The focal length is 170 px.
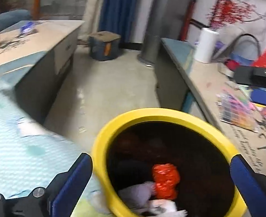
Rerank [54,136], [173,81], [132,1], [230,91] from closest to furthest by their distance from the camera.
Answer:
[54,136] < [230,91] < [173,81] < [132,1]

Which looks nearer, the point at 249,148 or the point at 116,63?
the point at 249,148

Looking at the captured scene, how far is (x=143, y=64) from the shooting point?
178.0 centimetres

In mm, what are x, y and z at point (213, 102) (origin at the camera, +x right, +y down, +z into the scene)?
(286, -23, 573)

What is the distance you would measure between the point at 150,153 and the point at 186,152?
8.4cm

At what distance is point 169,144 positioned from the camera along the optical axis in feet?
1.248

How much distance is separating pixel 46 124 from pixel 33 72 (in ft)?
1.277

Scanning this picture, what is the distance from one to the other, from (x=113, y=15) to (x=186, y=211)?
1.871 metres

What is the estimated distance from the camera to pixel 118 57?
6.022 ft

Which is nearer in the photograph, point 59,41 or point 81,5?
point 59,41

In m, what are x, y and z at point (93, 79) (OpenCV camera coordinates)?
(-0.326, -0.233, 1.403)

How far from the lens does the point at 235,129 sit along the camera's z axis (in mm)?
465

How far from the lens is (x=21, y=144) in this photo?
171 mm

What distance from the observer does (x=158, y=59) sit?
1212mm

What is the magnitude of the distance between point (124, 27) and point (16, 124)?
1896 mm

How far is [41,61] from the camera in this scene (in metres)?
0.721

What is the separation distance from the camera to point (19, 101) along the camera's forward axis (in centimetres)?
56.2
